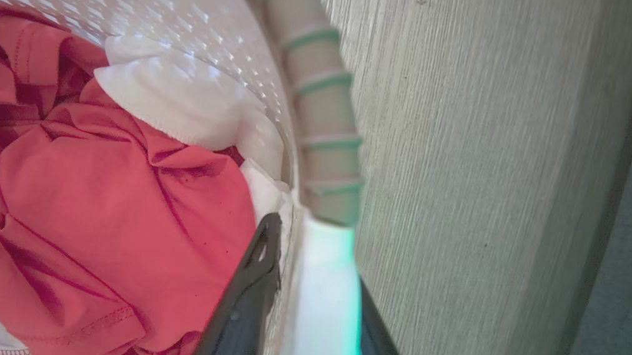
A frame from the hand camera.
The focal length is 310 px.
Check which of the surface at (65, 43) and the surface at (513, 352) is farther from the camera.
The surface at (513, 352)
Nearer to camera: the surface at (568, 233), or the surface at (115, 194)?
The surface at (115, 194)
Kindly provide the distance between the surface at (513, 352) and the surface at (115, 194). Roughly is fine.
283 millimeters
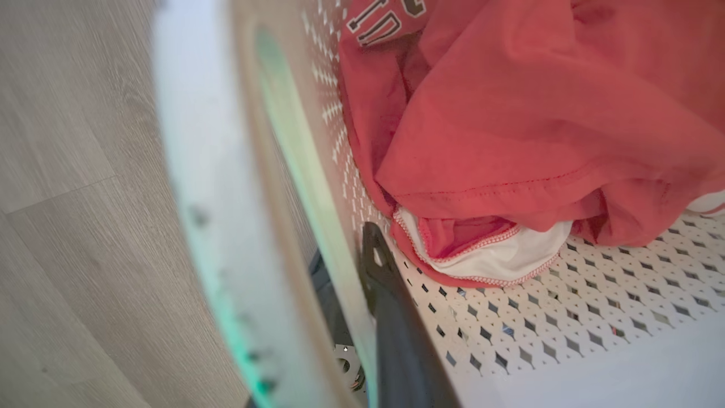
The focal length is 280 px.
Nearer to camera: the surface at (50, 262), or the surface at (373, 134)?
The surface at (373, 134)
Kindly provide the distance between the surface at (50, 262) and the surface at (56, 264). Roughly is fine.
9 millimeters
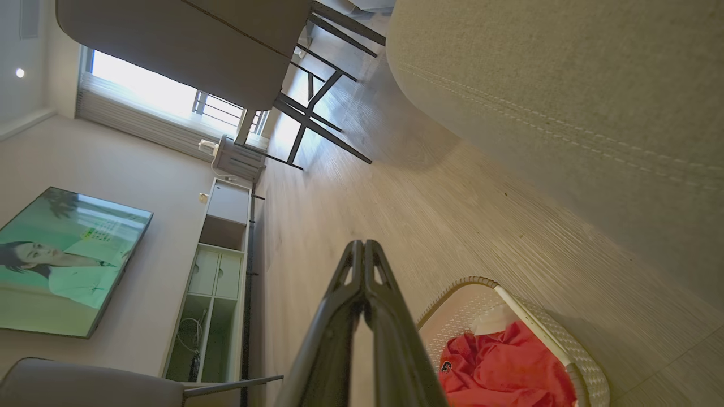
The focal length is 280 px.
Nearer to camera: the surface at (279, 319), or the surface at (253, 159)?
The surface at (279, 319)
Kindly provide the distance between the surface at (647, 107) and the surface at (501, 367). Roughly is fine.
403 millimeters
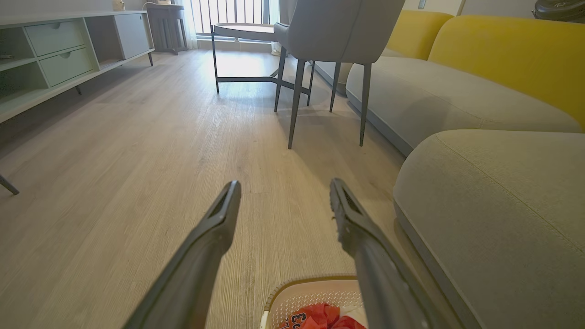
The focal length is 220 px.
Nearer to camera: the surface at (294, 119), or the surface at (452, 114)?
The surface at (452, 114)
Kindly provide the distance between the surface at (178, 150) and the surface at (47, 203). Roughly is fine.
485 millimeters
